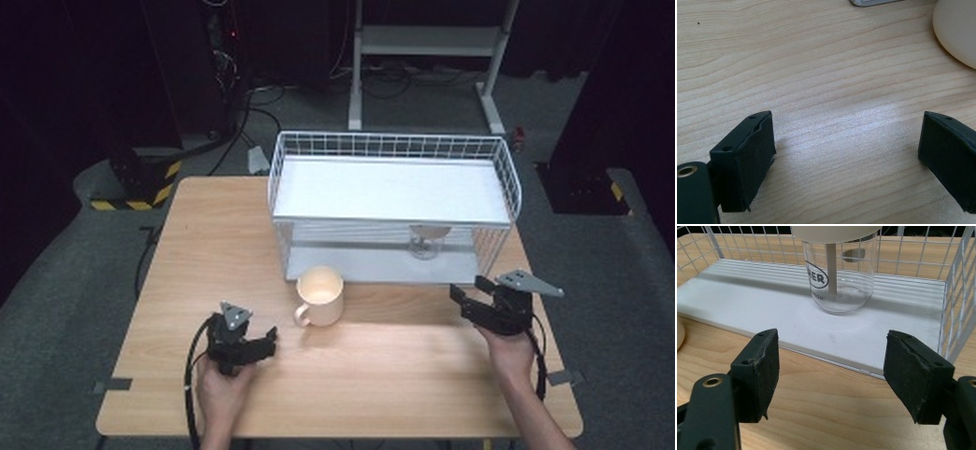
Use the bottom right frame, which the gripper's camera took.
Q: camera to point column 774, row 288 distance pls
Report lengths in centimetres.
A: 28.9 cm
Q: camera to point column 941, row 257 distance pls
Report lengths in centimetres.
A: 32.3 cm
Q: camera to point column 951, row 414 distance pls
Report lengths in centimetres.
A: 7.2 cm
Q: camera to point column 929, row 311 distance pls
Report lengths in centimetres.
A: 22.2 cm
